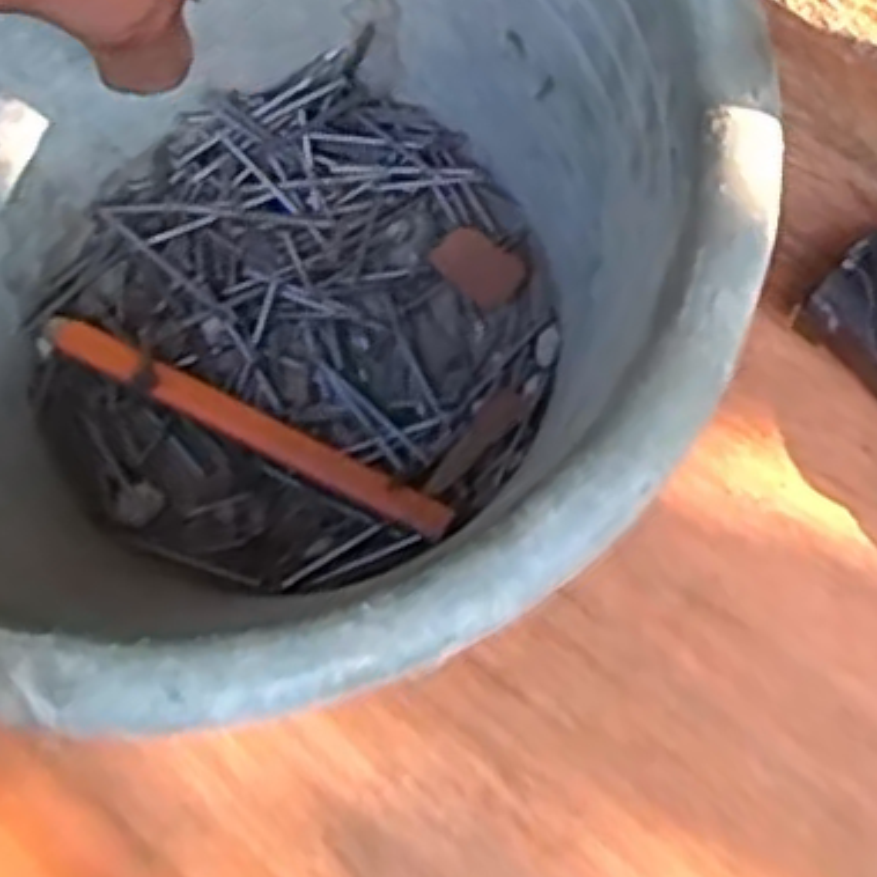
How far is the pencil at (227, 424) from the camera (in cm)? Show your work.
Opposite edges: (47, 326), (446, 528)
Actual span parallel to the image plane ≈ 13.3 cm
Apparent span = √((446 - 47)² + (528 - 326)²) = 447 px
Focal length ≈ 1320 px
Distance = focal length × actual span / apparent span = 1320 × 13.3 / 447 = 39.3 cm
